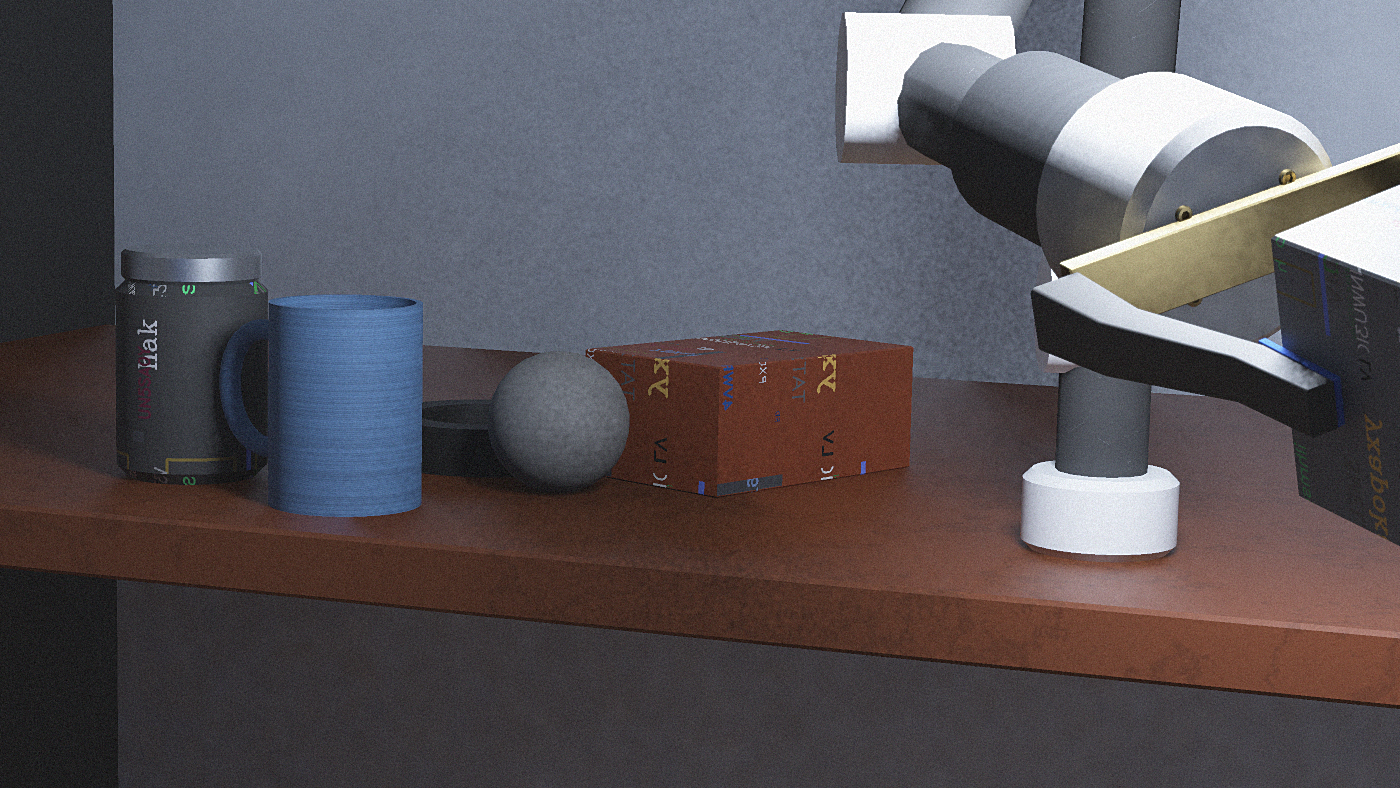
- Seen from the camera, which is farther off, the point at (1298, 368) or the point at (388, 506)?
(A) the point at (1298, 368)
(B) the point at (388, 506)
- B
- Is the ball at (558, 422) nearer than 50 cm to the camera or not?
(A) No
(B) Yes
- A
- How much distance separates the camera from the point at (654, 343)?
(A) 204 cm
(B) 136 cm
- B
